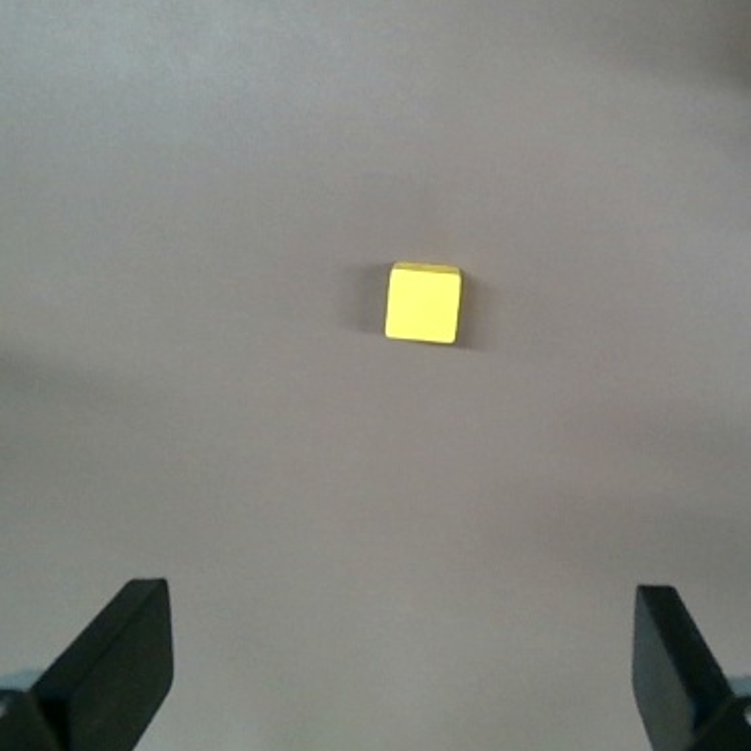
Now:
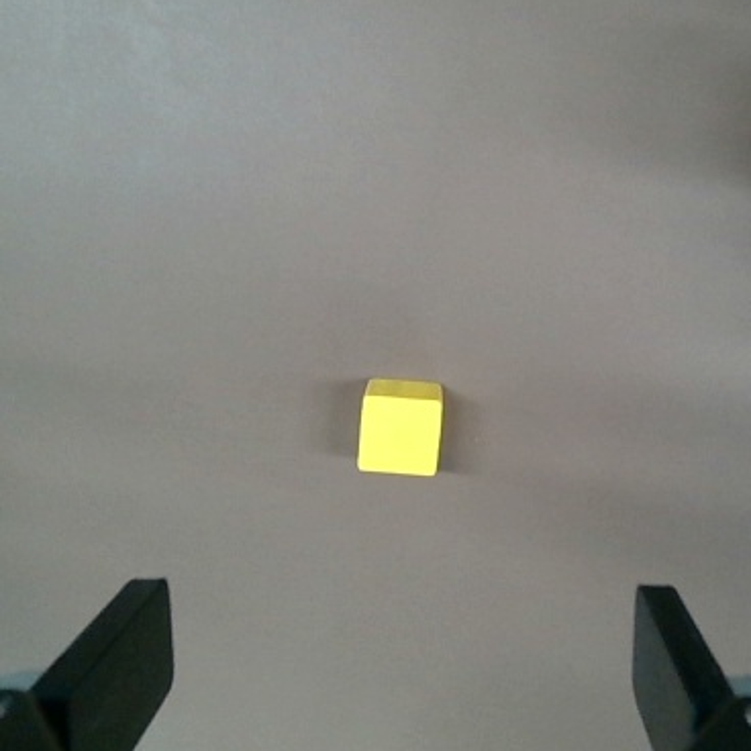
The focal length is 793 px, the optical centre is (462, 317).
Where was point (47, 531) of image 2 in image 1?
[106, 400]
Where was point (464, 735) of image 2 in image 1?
[476, 591]
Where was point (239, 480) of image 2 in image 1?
[278, 355]
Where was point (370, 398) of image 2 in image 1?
[396, 272]
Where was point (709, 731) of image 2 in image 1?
on the gripper
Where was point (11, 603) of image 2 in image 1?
[73, 465]
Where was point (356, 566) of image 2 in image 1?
[381, 434]
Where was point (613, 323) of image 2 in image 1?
[613, 213]
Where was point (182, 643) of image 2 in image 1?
[225, 504]
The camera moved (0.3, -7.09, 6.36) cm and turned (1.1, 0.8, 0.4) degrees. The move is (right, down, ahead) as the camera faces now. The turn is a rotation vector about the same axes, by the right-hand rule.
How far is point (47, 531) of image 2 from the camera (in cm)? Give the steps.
In image 1: (106, 400)
Lens distortion: small
With the camera's turn undone = (106, 400) rotated by (-1.1, -0.8, -0.4) degrees = (92, 419)
Parallax in y = 419 - 531 = -112 px
Pixels from centre = 419 - 317 = 102 px
Depth = (focal length * move down - pixels from centre * move ahead) / parallax = (793 * (-7.09) - 102 * 6.36) / (-112) = (-5622.37 - 648.72) / (-112) = -6271.09 / (-112) = 56.0 cm
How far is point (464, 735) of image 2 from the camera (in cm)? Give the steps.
In image 1: (476, 591)
Lens distortion: small
With the camera's turn undone = (476, 591) rotated by (-1.1, -0.8, -0.4) degrees = (467, 608)
Parallax in y = 608 - 735 = -127 px
Pixels from centre = 608 - 317 = 291 px
Depth = (focal length * move down - pixels from centre * move ahead) / parallax = (793 * (-7.09) - 291 * 6.36) / (-127) = (-5622.37 - 1850.76) / (-127) = -7473.13 / (-127) = 58.8 cm
